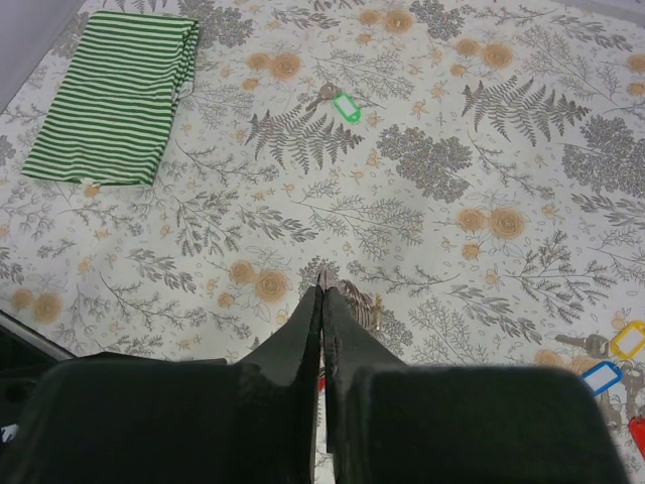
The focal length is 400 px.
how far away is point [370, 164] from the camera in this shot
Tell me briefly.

About 50.4 centimeters from the camera.

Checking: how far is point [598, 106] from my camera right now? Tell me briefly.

Maybe 49.5 centimeters.

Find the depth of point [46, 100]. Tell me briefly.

Roughly 58.8 centimeters.

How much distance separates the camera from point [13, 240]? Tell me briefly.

It's 52.9 centimeters away.

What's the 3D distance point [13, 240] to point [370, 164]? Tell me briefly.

About 49.0 centimeters.

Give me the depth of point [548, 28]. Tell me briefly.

It's about 53.3 centimeters away.

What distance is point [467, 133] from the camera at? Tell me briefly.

It's 50.3 centimeters away.

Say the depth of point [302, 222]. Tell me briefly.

Around 49.3 centimeters.

